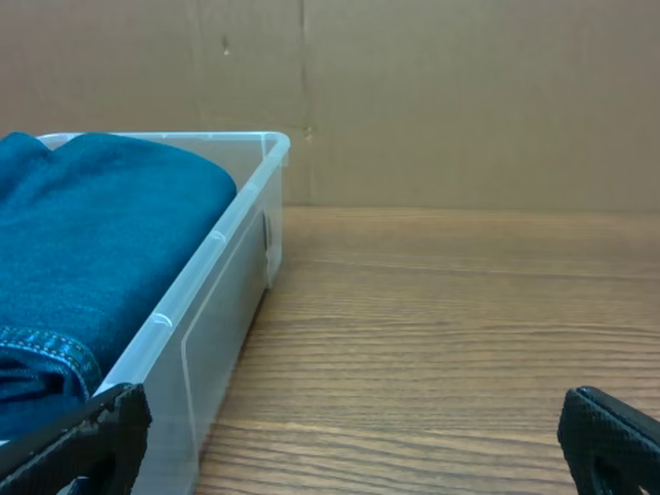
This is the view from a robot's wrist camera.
What distance separates the jeans near (41, 226) from the camera? Report lengths in centimetres. Return JSON. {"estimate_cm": 31.4}
What distance separates the spot at (611, 168) from the camera? Report lengths in centimetres. Return JSON. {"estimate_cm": 57.0}
What distance separates the spot at (369, 57) from the camera? Report lengths in centimetres. Return JSON. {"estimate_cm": 55.3}
What distance separates the spot at (149, 222) from the camera? Report lengths in centimetres. Return JSON. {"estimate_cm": 31.8}
What distance separates the spot at (145, 303) from the camera? Report lengths in centimetres. Return JSON. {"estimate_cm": 25.5}
What distance separates the spot at (219, 197) from the camera? Report lengths in centimetres. Return JSON. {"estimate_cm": 39.5}
